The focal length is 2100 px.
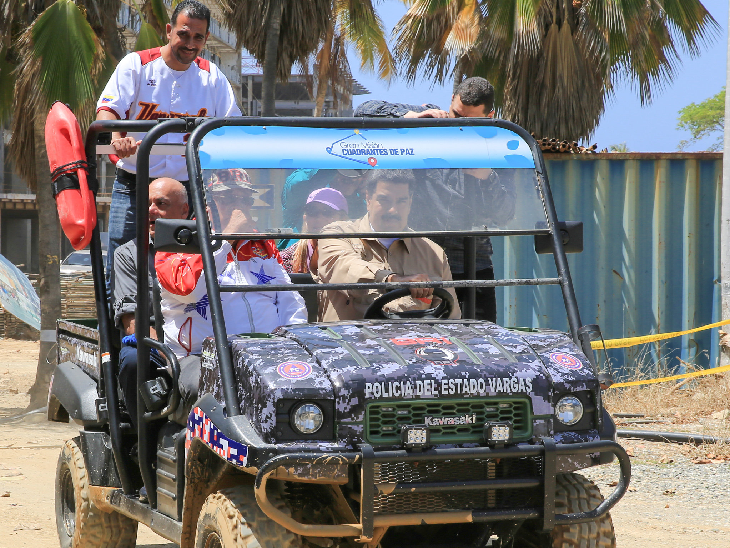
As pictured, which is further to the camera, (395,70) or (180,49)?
(395,70)

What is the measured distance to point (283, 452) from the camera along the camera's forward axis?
690 cm

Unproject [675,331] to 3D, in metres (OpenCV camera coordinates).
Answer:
(3.17, 0.58, 21.39)

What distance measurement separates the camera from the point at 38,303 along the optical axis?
4027 centimetres

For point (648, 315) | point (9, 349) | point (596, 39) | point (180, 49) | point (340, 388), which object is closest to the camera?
point (340, 388)

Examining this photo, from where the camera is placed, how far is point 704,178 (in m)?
21.3

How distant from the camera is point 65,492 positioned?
10953mm

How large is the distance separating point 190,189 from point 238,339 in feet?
2.29

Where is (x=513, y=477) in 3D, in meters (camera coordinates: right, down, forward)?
(0.52, 0.71, 7.33)

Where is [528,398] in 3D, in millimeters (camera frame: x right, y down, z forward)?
(566, 433, 7271)

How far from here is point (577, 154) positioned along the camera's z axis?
2147 centimetres

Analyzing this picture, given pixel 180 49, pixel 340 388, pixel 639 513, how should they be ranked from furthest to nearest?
pixel 639 513 → pixel 180 49 → pixel 340 388

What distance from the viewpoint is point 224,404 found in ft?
24.6

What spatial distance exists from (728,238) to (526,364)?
41.5 feet

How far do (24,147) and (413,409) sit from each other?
17.3 metres

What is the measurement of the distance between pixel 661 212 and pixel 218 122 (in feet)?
44.5

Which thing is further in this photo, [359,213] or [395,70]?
[395,70]

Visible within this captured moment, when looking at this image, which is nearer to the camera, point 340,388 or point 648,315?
point 340,388

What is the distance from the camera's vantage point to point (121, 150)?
32.5 ft

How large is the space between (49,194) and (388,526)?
17.7m

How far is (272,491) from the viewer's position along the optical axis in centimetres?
732

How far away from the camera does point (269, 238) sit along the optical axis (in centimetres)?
812

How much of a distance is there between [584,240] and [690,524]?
9.80 metres
